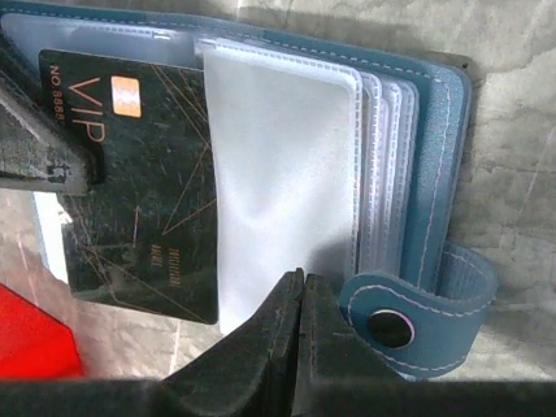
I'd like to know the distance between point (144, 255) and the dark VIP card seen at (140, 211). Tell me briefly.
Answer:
~1.6 centimeters
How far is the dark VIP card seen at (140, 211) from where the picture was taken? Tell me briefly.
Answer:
It's roughly 18.2 centimeters from the lens.
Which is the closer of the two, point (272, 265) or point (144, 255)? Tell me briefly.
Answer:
Should be point (272, 265).
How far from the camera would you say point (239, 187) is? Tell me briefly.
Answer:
Looks like 15.9 centimeters.
